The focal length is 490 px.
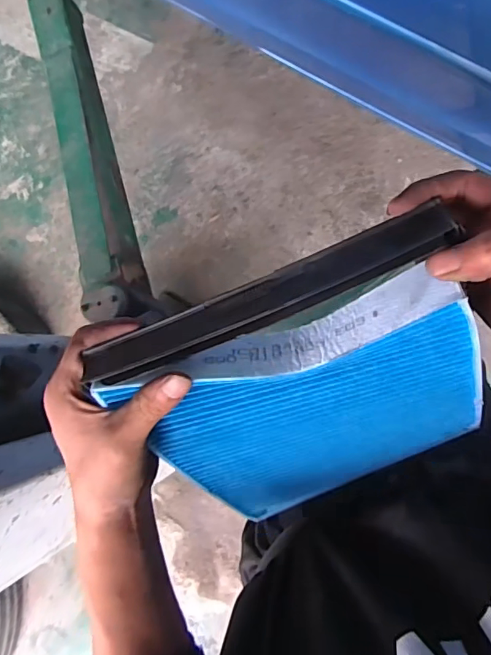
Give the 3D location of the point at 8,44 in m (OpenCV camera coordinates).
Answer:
(-0.802, -0.963, 1.651)

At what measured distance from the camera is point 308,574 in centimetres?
37.3

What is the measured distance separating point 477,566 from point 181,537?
136.3cm

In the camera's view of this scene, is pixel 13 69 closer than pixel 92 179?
No

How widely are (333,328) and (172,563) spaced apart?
1449 mm

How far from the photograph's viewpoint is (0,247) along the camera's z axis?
1.66m

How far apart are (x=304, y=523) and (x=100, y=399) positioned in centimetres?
24.1

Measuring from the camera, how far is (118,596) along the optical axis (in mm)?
332

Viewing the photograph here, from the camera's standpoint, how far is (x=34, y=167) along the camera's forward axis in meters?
1.64

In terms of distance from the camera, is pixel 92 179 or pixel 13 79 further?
pixel 13 79

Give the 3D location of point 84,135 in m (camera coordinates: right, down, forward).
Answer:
(-0.353, -0.425, 1.073)

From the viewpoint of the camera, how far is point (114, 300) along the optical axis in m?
0.99

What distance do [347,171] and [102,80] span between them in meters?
0.86

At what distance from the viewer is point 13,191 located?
164.6 cm

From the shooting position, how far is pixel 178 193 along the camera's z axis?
1.52m

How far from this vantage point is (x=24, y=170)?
5.373 feet

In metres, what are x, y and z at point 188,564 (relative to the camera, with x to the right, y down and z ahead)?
(-0.166, 0.698, 1.510)

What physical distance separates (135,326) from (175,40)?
158.5cm

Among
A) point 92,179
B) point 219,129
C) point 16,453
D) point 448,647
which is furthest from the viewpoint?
point 219,129

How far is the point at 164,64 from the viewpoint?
1.54m

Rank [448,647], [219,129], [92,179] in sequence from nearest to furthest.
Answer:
[448,647], [92,179], [219,129]

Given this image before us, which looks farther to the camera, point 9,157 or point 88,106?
point 9,157

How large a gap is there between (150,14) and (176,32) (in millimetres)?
131
